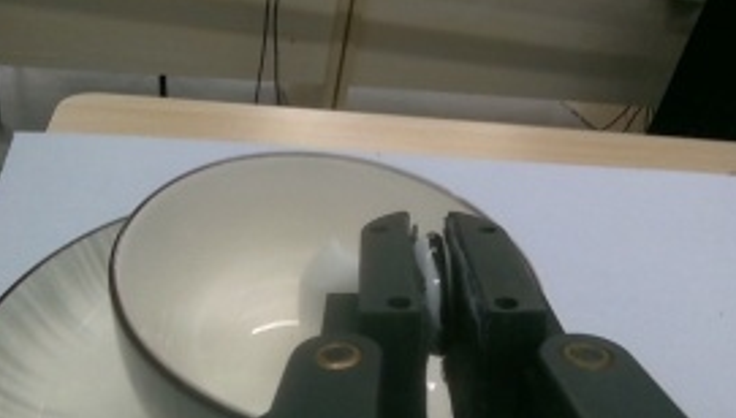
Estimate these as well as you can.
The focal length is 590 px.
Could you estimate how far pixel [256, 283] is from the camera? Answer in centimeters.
19.7 cm.
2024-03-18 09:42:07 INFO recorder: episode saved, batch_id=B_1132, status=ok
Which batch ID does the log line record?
B_1132
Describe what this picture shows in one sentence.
A dark two-jawed gripper reaches over a pale bowl with a dark rim, with a plate-like dish beside it on a white-topped table.
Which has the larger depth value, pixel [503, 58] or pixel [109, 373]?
Pixel [503, 58].
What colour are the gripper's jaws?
Dark grey
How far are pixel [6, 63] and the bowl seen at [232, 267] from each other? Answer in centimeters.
129.4 cm.
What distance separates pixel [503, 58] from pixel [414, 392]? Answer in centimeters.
155.5 cm.
